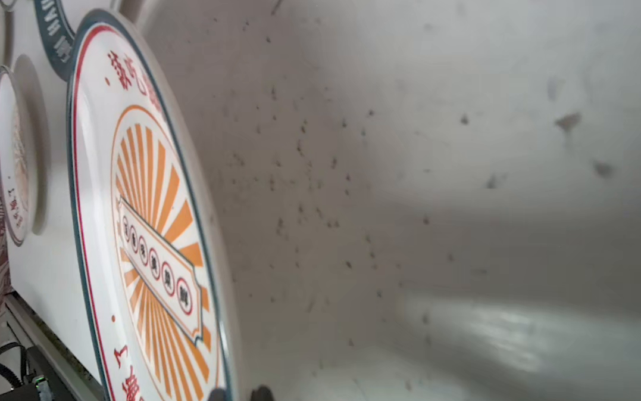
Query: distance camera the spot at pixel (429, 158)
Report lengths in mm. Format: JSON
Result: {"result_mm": 100}
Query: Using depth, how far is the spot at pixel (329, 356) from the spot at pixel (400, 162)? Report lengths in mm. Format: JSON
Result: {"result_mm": 63}
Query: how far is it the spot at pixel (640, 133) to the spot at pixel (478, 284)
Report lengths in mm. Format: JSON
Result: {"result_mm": 40}
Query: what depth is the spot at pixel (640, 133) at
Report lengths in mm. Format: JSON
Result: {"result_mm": 78}
